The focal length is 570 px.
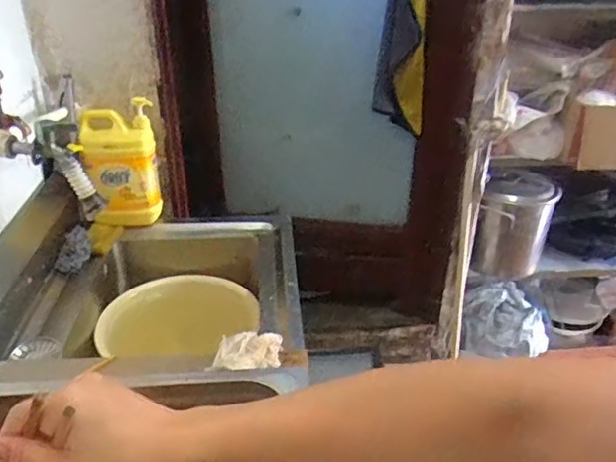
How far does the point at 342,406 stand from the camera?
1.110 feet

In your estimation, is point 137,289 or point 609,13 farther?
point 609,13

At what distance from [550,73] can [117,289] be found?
1133 millimetres

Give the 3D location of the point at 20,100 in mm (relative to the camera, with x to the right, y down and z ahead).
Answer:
(-593, -269, 1174)

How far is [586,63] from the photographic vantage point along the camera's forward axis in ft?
4.525

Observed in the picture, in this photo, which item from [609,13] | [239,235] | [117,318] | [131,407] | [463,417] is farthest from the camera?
[609,13]

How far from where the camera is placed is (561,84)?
142.2 cm

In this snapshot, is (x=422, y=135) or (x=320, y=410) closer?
(x=320, y=410)

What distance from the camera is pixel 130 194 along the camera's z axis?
1195 millimetres

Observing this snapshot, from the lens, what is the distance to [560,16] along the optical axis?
4.622 ft

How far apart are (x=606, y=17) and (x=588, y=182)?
43.0cm

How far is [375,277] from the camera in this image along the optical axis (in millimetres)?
1491

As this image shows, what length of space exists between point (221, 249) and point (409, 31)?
60.8 cm

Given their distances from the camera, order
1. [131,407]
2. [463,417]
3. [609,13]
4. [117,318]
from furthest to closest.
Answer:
[609,13] > [117,318] > [131,407] > [463,417]

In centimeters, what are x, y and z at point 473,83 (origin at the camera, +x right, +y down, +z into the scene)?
(35.3, -31.4, 122.2)

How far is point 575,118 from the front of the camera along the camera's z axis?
143.7 centimetres

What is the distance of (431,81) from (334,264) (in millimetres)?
517

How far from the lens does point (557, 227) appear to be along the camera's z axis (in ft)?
5.433

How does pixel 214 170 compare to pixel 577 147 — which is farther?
pixel 214 170

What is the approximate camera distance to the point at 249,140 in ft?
5.233

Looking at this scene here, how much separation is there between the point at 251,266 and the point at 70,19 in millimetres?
614

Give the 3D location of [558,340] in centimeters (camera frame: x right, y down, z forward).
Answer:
(82.0, 35.8, 187.2)

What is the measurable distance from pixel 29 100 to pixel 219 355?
75.9 centimetres
